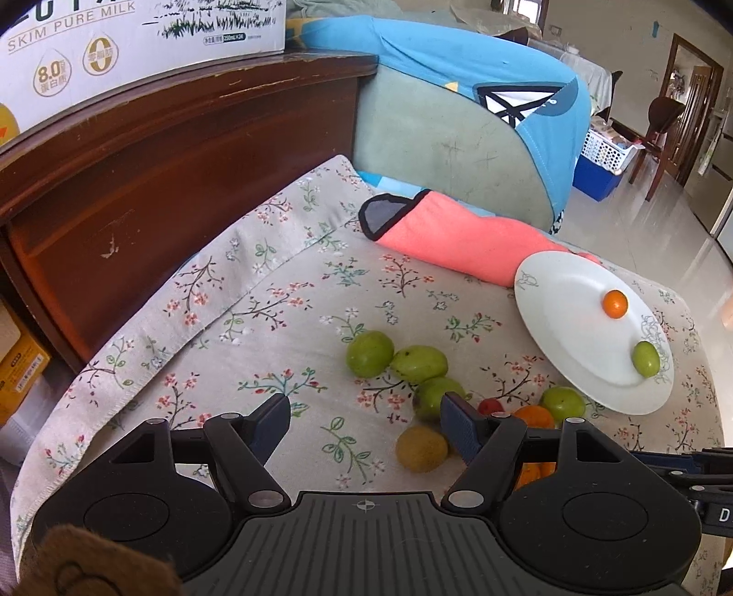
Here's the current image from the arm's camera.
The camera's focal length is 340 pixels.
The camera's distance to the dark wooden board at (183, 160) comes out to 21.5 cm.
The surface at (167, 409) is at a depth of 20.1 cm.
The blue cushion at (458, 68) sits 34.1 cm from the camera.
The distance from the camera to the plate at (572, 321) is 28.9 cm.
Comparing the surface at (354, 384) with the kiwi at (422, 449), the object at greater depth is the surface at (354, 384).
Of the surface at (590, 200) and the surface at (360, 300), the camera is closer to the surface at (360, 300).
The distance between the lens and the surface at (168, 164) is 20.5 cm.
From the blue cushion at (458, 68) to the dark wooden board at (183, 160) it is 34.6 cm.
